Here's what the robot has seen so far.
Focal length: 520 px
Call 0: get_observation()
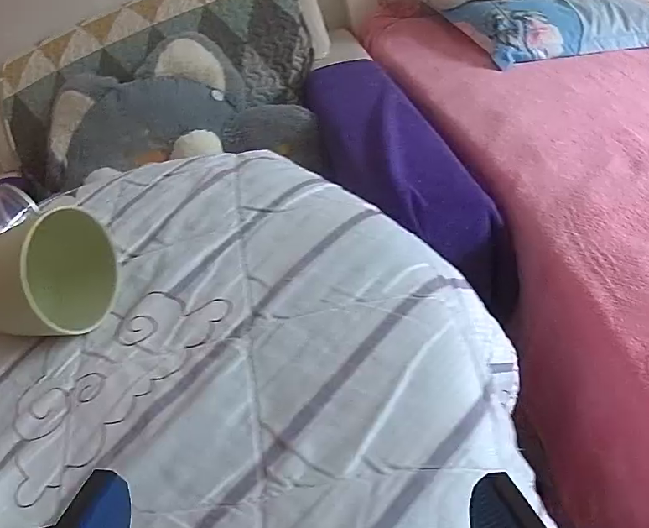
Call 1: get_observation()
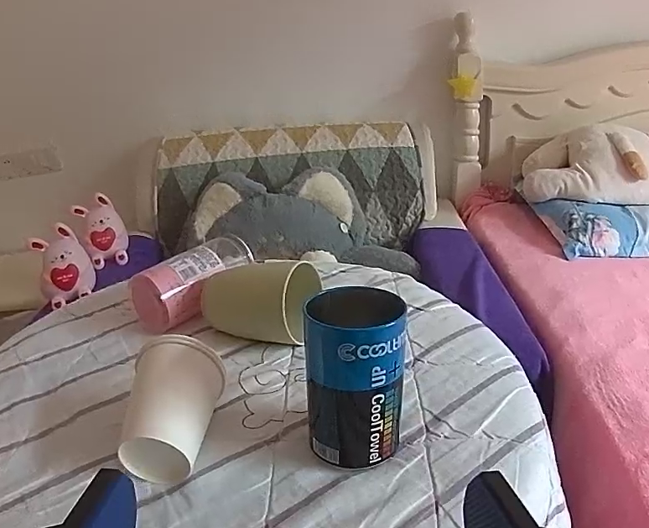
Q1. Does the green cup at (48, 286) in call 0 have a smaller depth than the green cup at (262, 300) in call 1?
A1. yes

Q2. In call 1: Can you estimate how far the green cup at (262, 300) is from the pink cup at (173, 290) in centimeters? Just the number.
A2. 10.6

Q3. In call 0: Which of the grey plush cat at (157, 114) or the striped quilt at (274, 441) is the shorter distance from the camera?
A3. striped quilt

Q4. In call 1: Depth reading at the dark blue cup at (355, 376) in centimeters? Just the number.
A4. 30.7

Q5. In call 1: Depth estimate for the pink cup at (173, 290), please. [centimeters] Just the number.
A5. 51.1

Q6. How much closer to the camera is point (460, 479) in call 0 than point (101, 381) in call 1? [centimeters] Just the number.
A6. 25.2

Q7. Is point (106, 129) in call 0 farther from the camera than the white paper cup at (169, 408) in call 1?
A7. yes

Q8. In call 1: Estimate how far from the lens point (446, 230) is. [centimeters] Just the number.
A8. 119.7

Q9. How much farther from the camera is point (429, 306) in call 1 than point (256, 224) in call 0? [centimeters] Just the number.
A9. 20.7

